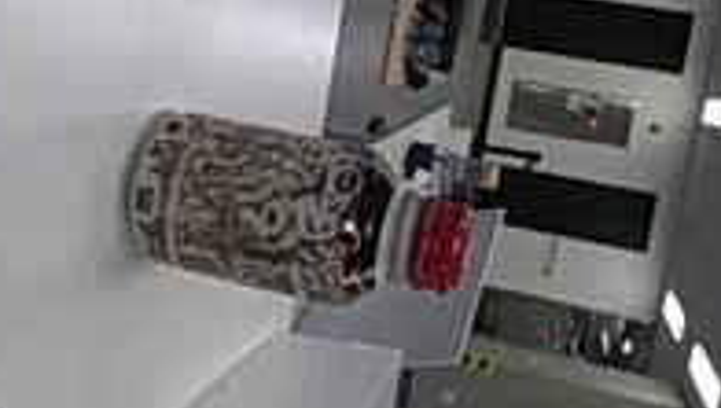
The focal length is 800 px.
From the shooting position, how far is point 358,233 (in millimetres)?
300

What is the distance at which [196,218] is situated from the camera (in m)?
0.31

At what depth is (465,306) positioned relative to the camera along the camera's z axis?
0.95 metres

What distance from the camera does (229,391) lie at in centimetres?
49.6

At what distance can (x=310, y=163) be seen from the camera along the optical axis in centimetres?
30.8

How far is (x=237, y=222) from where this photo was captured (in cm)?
30.6

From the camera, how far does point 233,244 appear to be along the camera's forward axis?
30.9 centimetres
